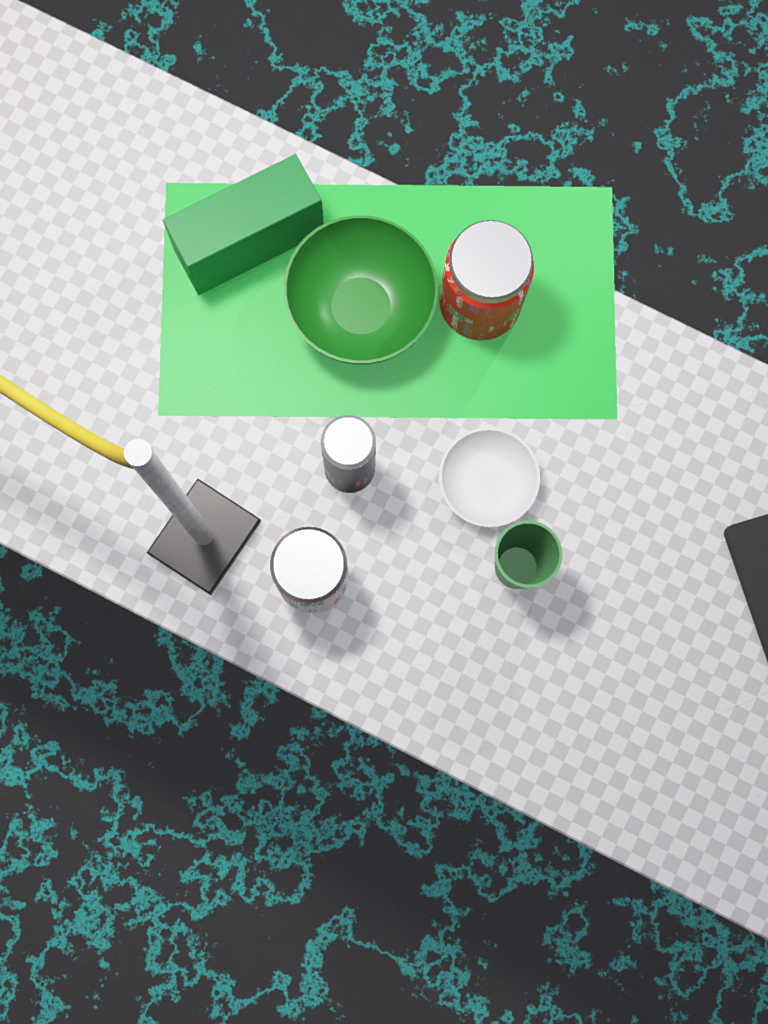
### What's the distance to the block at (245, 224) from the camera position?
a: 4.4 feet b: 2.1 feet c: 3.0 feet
a

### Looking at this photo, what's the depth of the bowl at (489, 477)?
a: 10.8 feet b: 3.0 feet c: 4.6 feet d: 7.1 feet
c

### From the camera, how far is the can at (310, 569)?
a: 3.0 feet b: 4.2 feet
b

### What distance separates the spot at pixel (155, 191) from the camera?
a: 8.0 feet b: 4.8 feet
b

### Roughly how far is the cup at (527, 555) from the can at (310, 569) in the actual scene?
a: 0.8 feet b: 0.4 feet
a

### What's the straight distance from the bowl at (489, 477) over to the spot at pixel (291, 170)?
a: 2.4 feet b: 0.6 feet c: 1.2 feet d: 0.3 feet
c

